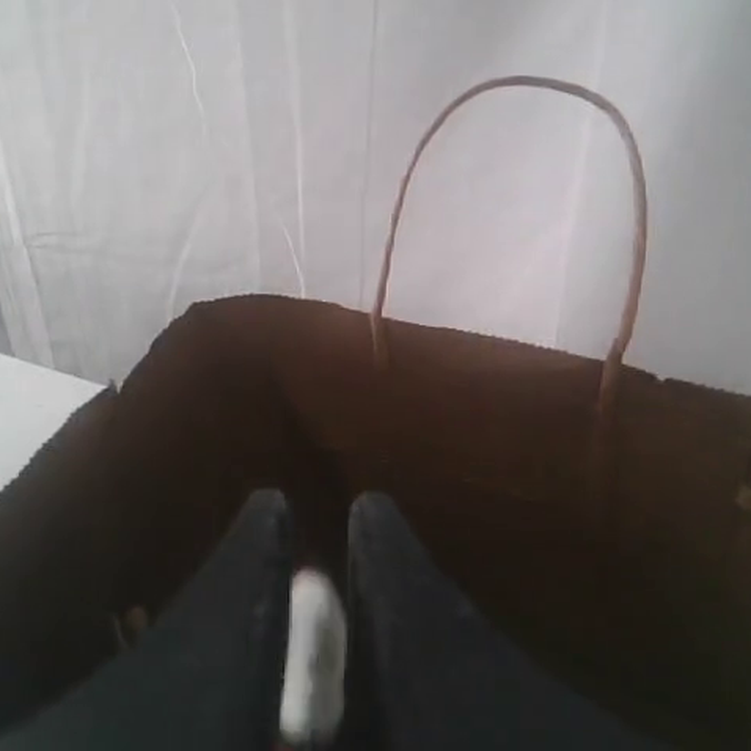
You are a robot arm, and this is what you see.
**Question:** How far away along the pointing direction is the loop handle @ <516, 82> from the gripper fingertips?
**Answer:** Approximately 424 mm.

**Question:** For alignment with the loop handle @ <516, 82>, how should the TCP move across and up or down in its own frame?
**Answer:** Right 133 mm / up 55 mm.

